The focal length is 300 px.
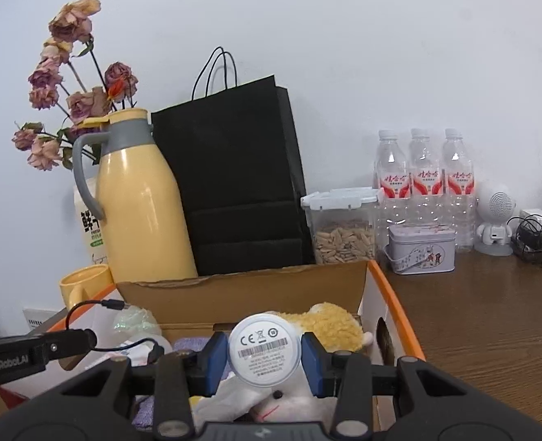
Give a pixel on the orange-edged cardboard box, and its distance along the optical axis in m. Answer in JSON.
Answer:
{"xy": [395, 300], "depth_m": 0.215}

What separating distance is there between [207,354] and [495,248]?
1.845 feet

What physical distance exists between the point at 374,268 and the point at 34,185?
101.8cm

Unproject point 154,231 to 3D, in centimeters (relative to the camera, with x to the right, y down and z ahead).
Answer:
(-16.6, 1.2, 41.3)

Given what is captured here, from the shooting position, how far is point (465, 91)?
0.46m

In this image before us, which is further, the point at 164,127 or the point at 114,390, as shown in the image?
the point at 164,127

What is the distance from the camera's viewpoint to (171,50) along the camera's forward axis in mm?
583

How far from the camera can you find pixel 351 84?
0.52 m

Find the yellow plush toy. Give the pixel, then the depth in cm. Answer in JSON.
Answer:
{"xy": [329, 326], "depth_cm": 23.4}

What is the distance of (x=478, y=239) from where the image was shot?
483 millimetres

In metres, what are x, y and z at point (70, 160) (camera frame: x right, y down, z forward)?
(-0.396, -0.135, 0.506)

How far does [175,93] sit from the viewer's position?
1.977 feet

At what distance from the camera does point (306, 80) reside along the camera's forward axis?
21.15 inches

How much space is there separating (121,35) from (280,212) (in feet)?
2.03

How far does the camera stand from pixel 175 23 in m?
0.57

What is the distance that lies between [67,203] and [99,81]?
36.3 cm

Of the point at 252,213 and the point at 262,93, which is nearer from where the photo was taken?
the point at 262,93

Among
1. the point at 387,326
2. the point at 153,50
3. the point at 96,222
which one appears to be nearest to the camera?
the point at 387,326

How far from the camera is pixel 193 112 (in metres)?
0.50
